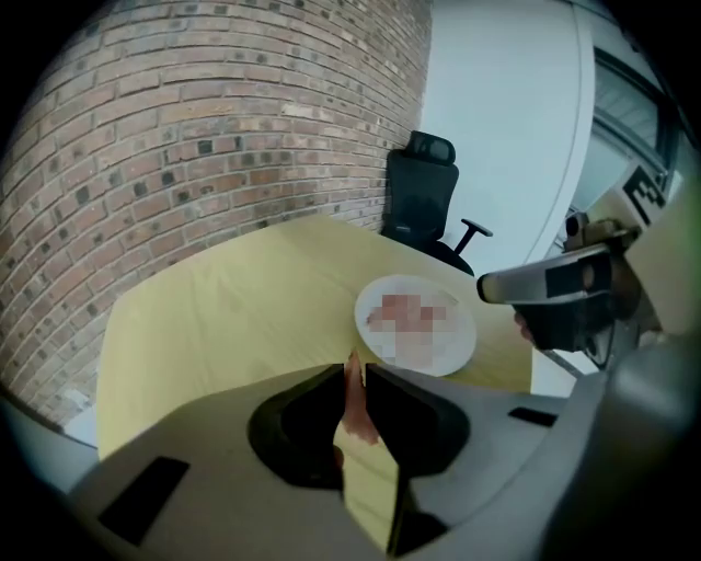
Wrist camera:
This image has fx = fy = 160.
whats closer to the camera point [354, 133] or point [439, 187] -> Point [354, 133].
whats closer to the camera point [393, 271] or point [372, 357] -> Point [372, 357].
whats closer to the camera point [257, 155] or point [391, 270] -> Point [391, 270].
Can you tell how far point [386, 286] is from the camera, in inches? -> About 9.3 inches.
